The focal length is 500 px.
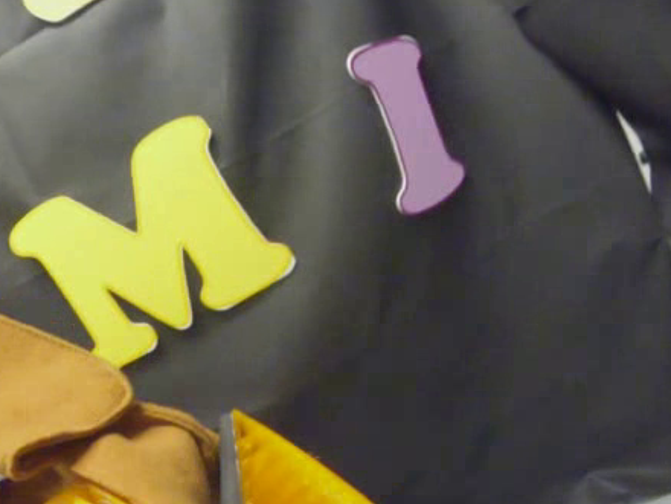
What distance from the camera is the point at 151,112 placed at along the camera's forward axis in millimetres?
642

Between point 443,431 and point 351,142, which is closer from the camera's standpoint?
point 351,142

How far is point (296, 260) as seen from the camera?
2.316 feet

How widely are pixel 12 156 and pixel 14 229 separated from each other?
12.6cm

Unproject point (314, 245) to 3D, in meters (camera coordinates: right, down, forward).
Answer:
(-0.029, -0.011, 0.707)

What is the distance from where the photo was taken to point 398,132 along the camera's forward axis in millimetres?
735

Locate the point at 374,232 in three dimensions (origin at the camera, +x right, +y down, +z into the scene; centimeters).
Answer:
(5.9, -3.1, 73.2)

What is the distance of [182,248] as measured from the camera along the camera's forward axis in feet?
2.15

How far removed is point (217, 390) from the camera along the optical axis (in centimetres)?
69.5

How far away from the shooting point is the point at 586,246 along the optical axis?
843 millimetres

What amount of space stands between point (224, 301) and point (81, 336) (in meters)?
0.22

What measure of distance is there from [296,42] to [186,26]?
17.4cm

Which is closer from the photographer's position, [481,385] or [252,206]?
[252,206]

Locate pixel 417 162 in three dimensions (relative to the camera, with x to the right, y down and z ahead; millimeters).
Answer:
(131, -153, 746)

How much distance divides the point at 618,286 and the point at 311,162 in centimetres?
67.7

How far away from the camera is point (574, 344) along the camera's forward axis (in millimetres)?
870

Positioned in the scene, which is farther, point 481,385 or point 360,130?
point 481,385

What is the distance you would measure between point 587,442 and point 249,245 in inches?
35.63

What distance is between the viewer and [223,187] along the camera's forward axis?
66.8cm

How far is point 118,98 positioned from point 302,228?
34.8 centimetres

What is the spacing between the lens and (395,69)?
2.397 ft
